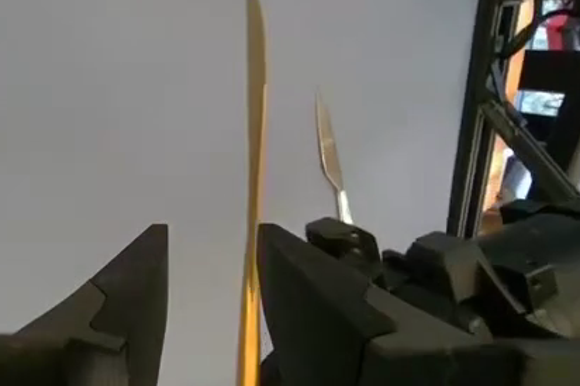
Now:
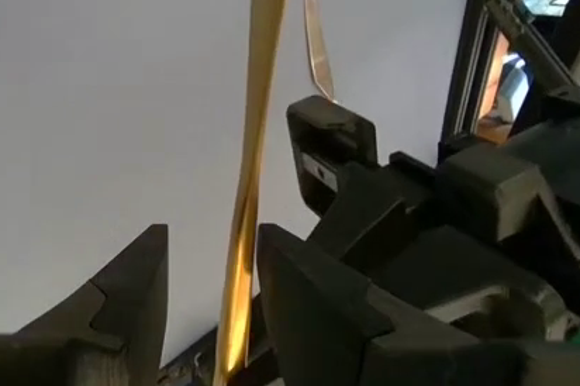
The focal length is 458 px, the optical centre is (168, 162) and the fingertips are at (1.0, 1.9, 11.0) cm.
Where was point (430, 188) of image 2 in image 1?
[407, 272]
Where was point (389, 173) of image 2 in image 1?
[382, 267]
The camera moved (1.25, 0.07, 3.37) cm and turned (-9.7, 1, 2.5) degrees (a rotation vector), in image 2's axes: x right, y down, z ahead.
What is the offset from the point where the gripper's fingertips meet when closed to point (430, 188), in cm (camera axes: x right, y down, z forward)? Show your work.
Same point in image 1: (407, 272)
Lens distortion: too large to triangulate
Estimated depth ≈ 13.6 cm
Right of the camera = (x - centre x) · depth / focal length = (430 - 168) · 13.6 / 458 = 7.8 cm
Down from the camera = (y - centre y) · depth / focal length = (188 - 162) · 13.6 / 458 = 0.8 cm
From the fingertips = (right, down, depth) - fingertips = (7.8, 0.8, 13.6) - (1.0, 1.9, 11.0) = (6.8, -1.1, 2.6) cm
Would the fingertips close on that exact spot? no
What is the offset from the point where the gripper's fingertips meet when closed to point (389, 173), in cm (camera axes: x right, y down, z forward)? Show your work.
Same point in image 1: (382, 267)
Lens distortion: small, but the shift is too small to rely on once the turn is undone
Estimated depth ≈ 14.5 cm
Right of the camera = (x - centre x) · depth / focal length = (389 - 168) · 14.5 / 458 = 7.0 cm
Down from the camera = (y - centre y) · depth / focal length = (173 - 162) · 14.5 / 458 = 0.3 cm
From the fingertips = (right, down, depth) - fingertips = (7.0, 0.3, 14.5) - (1.0, 1.9, 11.0) = (6.0, -1.6, 3.5) cm
Would the fingertips close on that exact spot? no
